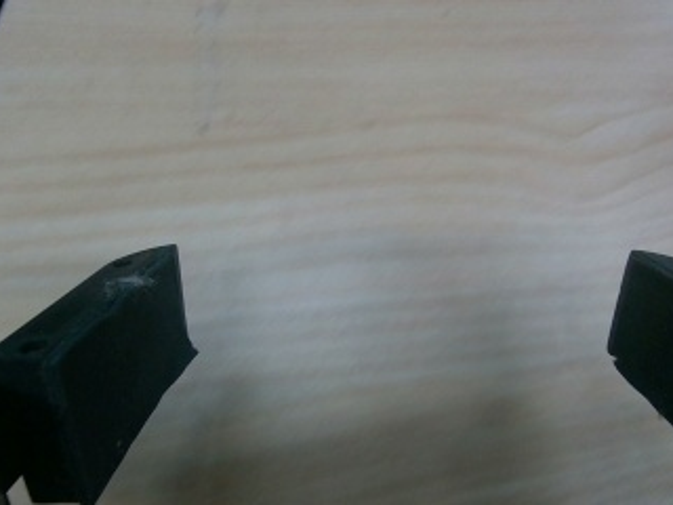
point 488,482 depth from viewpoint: 10.4 cm
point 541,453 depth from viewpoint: 10.7 cm
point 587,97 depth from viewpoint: 16.3 cm
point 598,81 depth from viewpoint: 16.7 cm
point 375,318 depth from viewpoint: 12.5 cm
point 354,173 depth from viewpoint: 14.9 cm
